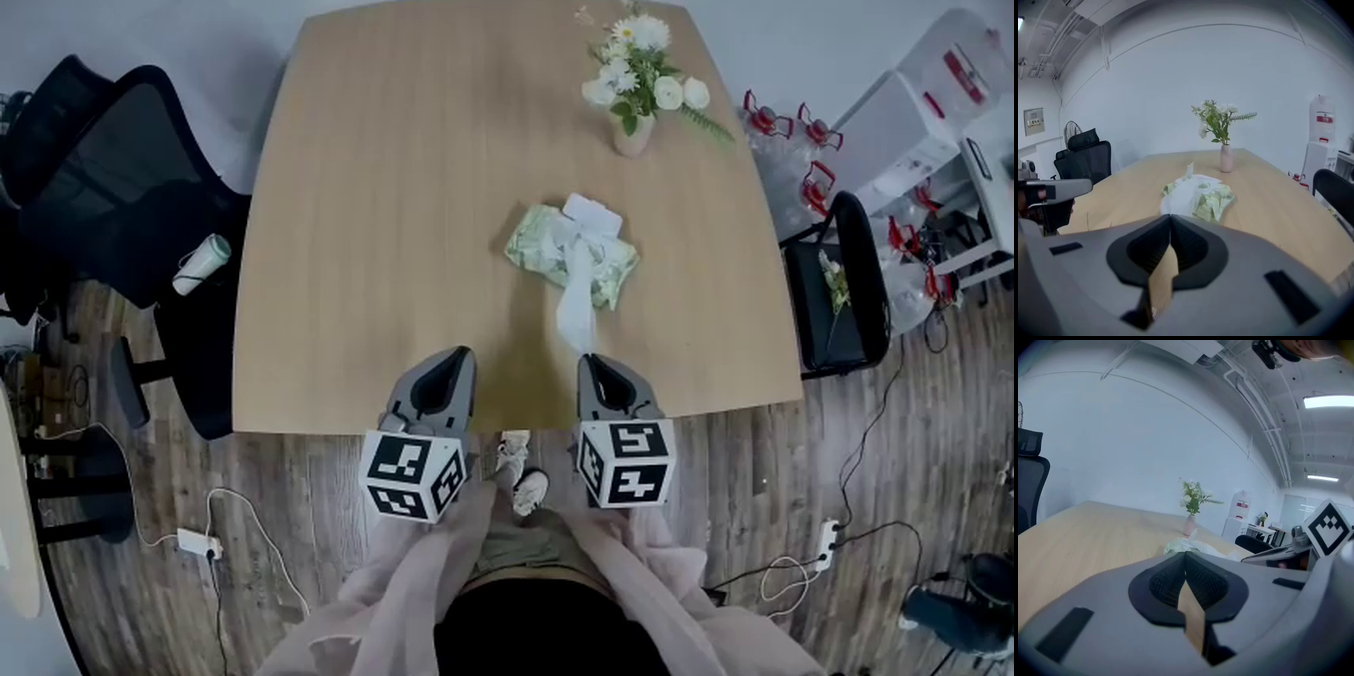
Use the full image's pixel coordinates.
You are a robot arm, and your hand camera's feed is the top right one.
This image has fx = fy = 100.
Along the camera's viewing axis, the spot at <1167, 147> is 100 centimeters out.
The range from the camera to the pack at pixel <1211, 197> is 21 centimeters.
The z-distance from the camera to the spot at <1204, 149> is 95 centimeters.
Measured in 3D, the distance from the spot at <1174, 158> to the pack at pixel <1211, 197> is 60 centimeters.
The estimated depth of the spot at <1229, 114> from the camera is 30 centimeters.
